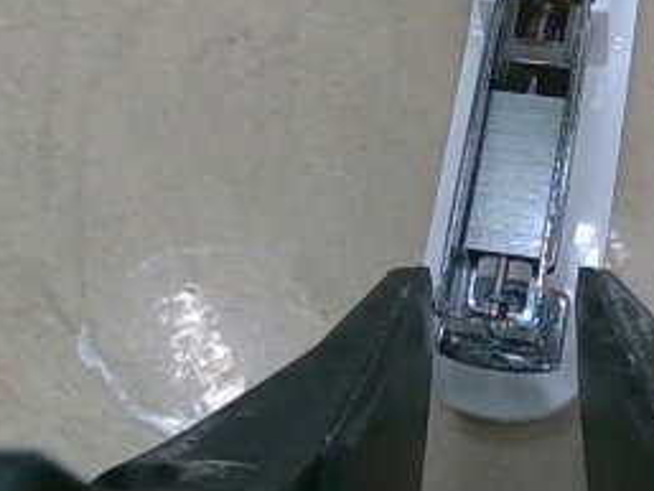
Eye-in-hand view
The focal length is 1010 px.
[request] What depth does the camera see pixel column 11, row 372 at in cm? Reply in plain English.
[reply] Measured from the camera, pixel column 11, row 372 is 18.8 centimetres away.
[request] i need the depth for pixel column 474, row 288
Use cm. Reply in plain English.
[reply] The distance between the lens and pixel column 474, row 288 is 15.1 centimetres.
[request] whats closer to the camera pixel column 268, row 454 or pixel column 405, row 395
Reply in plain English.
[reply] Of pixel column 268, row 454 and pixel column 405, row 395, the lower depth value goes to pixel column 268, row 454.
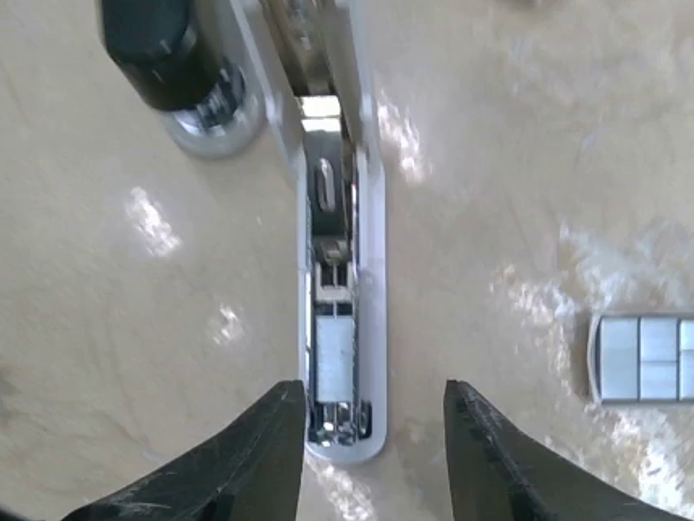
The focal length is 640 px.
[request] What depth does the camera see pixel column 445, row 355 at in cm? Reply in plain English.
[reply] Measured from the camera, pixel column 445, row 355 is 21.5 centimetres away.
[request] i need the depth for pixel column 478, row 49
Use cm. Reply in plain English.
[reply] The distance between the lens and pixel column 478, row 49 is 22.4 centimetres.
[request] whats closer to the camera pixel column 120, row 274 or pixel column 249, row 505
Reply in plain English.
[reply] Of pixel column 120, row 274 and pixel column 249, row 505, the lower depth value goes to pixel column 249, row 505.
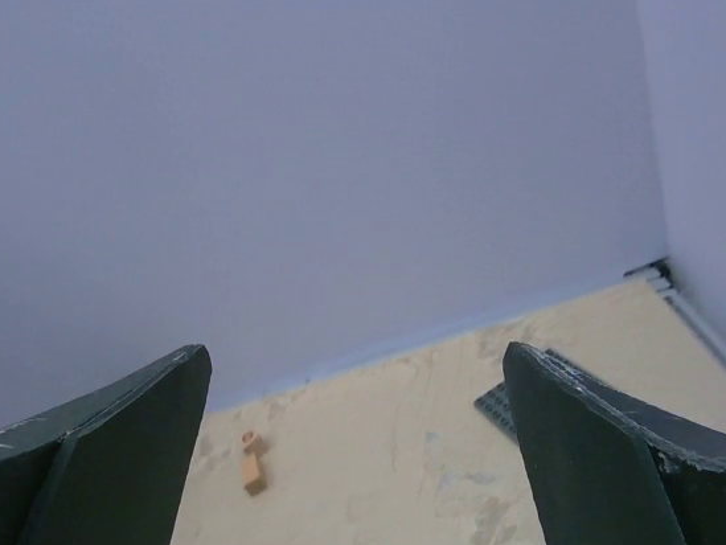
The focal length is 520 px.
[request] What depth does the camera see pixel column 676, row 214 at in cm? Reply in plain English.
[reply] Measured from the camera, pixel column 676, row 214 is 68.2 centimetres away.
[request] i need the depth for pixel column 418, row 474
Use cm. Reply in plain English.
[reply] The distance between the lens and pixel column 418, row 474 is 60.5 centimetres.
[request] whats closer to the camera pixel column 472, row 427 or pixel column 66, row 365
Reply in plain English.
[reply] Of pixel column 472, row 427 and pixel column 66, row 365, the lower depth value goes to pixel column 472, row 427.
